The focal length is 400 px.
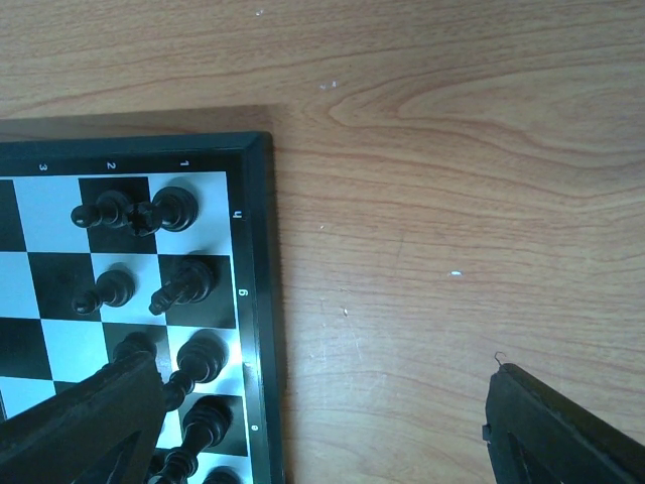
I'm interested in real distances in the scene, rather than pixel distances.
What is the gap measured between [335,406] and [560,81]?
0.161 m

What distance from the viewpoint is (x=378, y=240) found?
0.162 meters

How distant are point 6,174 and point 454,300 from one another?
0.194 metres

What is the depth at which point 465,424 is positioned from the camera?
0.572 feet

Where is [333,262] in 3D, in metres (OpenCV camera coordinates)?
(0.004, 0.009, 0.167)

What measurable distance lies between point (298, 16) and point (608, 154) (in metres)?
0.124

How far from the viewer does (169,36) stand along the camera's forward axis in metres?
0.156

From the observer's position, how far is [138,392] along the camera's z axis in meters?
0.082

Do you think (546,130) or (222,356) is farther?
(222,356)

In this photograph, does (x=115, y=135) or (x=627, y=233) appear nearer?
(x=627, y=233)

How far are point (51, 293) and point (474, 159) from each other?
0.614 ft

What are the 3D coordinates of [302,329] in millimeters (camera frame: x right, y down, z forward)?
(-9, 39, 176)

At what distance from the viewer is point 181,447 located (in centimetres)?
15.3

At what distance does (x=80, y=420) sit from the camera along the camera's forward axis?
6.6 cm

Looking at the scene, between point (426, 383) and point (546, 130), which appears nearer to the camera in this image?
point (546, 130)

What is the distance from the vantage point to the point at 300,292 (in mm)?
172

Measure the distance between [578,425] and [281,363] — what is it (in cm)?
13.0

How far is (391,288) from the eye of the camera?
0.165 m

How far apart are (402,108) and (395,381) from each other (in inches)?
4.55

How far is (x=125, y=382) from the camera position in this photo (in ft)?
0.254

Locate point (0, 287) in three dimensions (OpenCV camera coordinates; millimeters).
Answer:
(-146, 21, 177)
